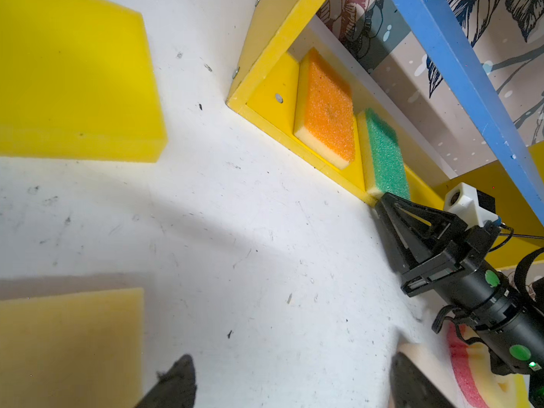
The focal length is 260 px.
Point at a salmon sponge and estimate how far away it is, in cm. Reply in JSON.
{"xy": [324, 106], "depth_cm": 26.4}
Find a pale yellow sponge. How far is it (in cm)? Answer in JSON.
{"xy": [68, 95], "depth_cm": 12.2}
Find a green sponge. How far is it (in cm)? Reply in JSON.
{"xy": [383, 163], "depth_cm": 31.6}
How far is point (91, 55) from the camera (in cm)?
13.4
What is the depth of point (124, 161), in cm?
15.2
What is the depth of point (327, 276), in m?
0.235
